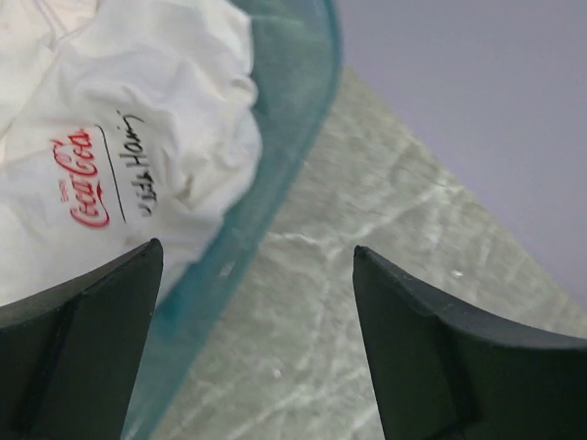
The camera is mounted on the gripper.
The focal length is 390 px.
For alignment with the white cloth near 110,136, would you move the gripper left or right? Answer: left
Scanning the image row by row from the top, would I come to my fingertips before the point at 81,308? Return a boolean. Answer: True
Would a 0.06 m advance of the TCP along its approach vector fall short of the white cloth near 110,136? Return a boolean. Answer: True
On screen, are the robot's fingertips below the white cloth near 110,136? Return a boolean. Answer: True
